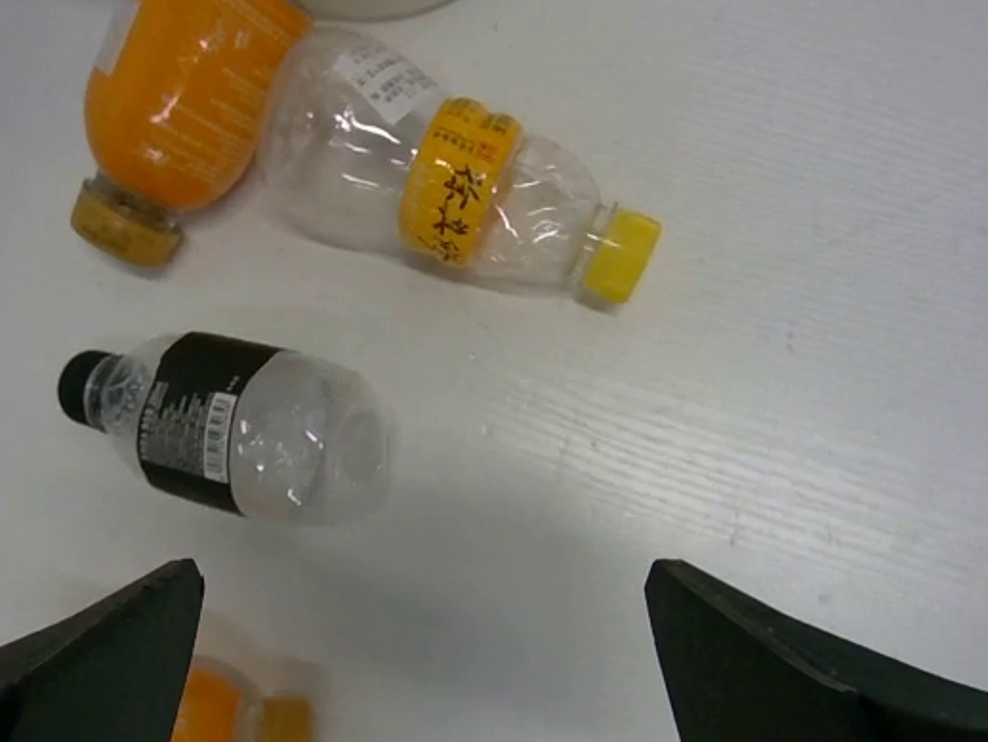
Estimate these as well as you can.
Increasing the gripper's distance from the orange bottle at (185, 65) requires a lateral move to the right.
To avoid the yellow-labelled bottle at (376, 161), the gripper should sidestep right.
